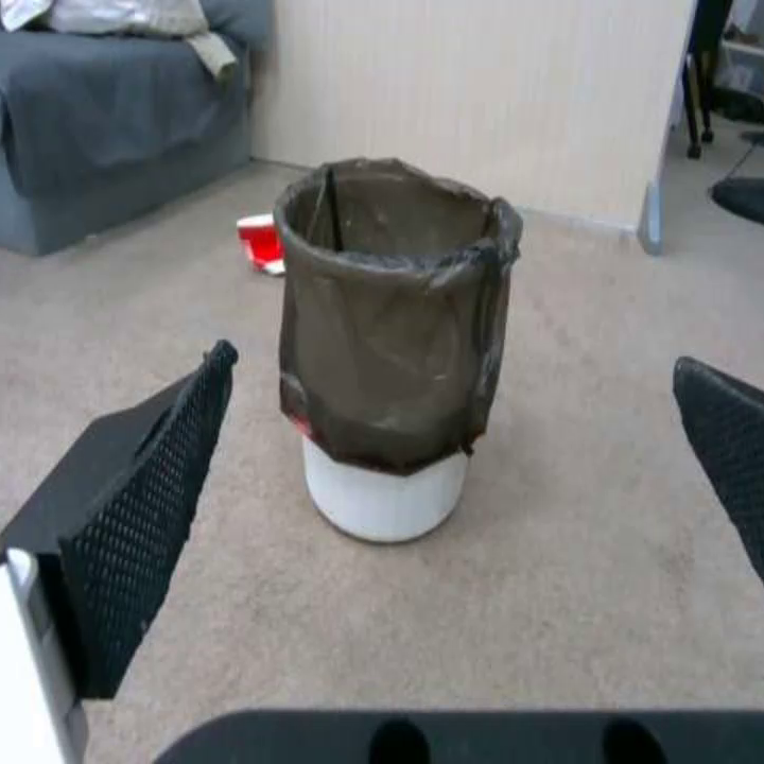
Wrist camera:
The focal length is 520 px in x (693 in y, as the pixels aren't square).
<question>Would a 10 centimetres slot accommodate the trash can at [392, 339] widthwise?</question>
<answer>no</answer>
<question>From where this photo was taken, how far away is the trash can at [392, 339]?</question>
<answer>45 centimetres</answer>
